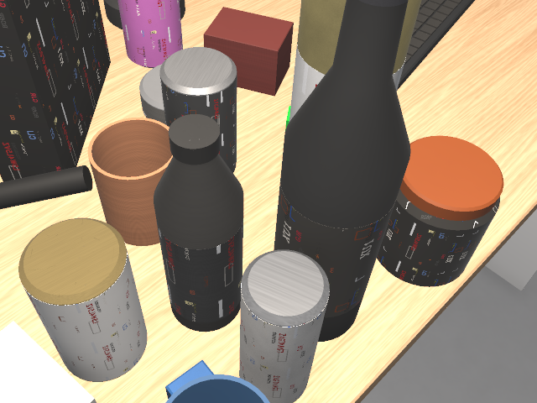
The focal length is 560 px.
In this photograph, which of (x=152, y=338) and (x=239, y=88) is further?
(x=239, y=88)

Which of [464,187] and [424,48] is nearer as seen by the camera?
[464,187]

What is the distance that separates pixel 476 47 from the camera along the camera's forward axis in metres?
0.738

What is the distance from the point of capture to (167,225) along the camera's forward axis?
14.21 inches

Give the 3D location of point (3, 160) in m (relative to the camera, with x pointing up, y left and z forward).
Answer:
(0.037, 0.243, 0.519)

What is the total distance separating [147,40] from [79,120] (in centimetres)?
13.5

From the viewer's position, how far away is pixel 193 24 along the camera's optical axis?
741 mm

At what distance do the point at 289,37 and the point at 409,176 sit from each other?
28.4 centimetres

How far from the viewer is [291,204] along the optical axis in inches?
13.81

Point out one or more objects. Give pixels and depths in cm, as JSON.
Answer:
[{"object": "jar", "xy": [440, 211], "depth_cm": 41.9}, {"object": "box", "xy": [252, 47], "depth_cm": 61.3}]

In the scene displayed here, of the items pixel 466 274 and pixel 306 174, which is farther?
pixel 466 274

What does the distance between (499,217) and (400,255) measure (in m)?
0.142

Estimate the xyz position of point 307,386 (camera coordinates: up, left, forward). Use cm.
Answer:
(-14.1, -3.0, 43.2)

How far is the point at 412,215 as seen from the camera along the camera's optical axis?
434 millimetres

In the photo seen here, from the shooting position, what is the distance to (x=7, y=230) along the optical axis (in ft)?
1.684

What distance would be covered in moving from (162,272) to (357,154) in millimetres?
249

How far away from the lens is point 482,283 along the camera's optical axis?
5.242ft

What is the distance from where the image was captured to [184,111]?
481mm
